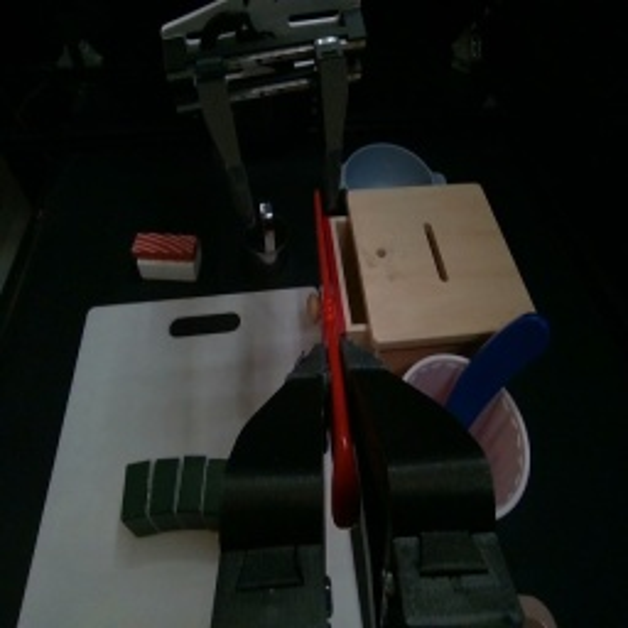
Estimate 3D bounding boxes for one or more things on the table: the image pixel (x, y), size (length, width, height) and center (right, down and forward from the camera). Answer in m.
1. red and white block: [160, 256], [0.078, 0.028, 0.034], [-0.177, -0.049, 0.471] m

